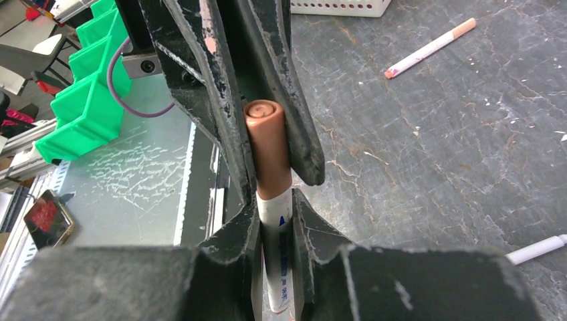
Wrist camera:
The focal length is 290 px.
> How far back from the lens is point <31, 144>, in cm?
73.3 centimetres
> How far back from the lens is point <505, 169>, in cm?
27.9 centimetres
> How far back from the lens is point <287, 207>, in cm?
10.3 centimetres
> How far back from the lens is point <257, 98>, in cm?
9.2 centimetres
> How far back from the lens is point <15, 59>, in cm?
205.9 centimetres
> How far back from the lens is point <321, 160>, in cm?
8.6 centimetres
